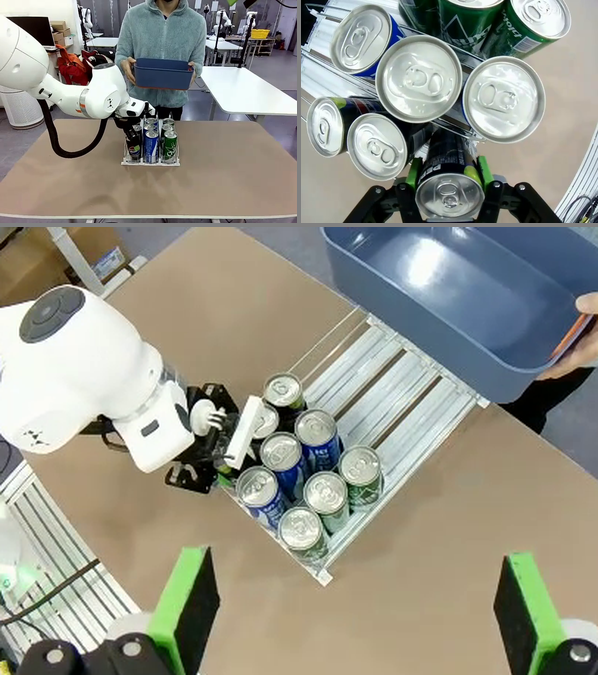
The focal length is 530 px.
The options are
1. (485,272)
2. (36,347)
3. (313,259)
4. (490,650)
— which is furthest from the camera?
(313,259)

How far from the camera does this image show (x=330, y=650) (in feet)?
2.278

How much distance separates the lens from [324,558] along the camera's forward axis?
0.728 m

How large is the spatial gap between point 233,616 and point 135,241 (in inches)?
78.34

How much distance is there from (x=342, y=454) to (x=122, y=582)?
1.307ft

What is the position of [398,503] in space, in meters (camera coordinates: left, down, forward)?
(-0.142, 0.076, 0.751)

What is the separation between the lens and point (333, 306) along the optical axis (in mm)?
888

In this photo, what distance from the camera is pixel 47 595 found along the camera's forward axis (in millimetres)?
860

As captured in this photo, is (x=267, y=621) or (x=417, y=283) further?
(x=267, y=621)

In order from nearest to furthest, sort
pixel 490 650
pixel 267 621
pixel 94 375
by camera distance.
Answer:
pixel 94 375 → pixel 490 650 → pixel 267 621

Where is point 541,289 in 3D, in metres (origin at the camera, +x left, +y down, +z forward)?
(-0.298, -0.198, 0.585)

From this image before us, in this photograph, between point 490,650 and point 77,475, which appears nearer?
point 490,650

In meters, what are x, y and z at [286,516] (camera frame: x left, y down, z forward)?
(0.015, 0.077, 0.622)

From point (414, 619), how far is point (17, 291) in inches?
72.75

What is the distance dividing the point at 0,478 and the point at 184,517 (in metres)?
1.477

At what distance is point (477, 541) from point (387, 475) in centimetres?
16.2

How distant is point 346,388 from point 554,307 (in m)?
0.349

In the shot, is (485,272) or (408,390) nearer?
(485,272)

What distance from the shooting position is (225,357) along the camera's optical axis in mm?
883

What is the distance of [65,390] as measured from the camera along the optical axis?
1.483 ft

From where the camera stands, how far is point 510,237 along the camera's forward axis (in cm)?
58.7

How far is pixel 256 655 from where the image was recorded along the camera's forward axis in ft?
2.315

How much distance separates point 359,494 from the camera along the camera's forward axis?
0.657m
